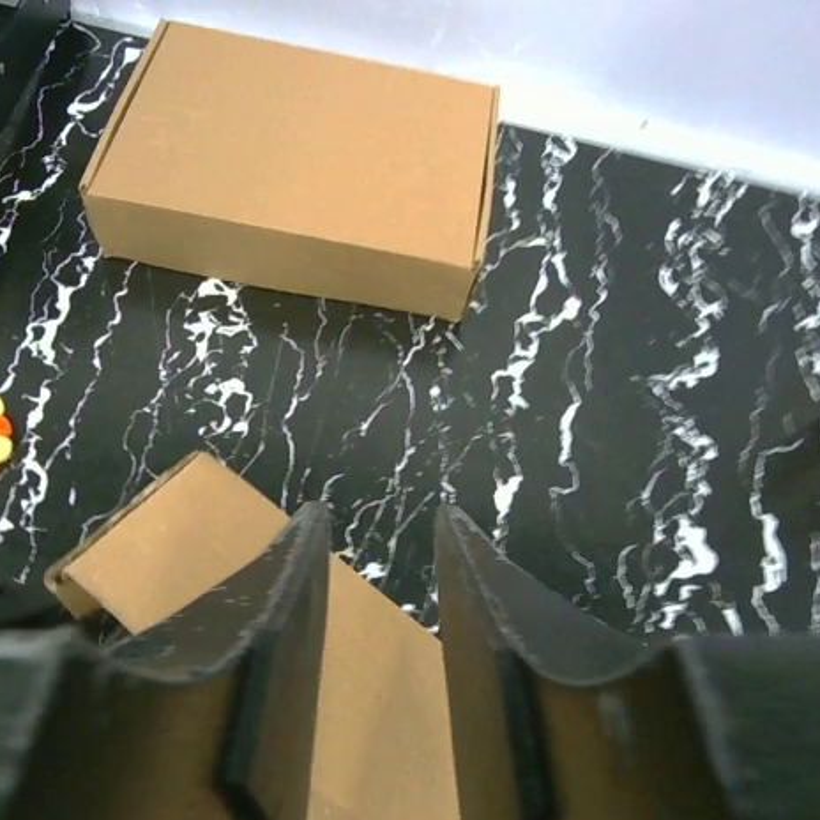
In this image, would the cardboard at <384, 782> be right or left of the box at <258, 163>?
right
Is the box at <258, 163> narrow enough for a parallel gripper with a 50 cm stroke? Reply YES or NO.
YES
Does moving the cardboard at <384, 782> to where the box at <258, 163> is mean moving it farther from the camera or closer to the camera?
farther
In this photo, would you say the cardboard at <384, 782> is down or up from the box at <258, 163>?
down
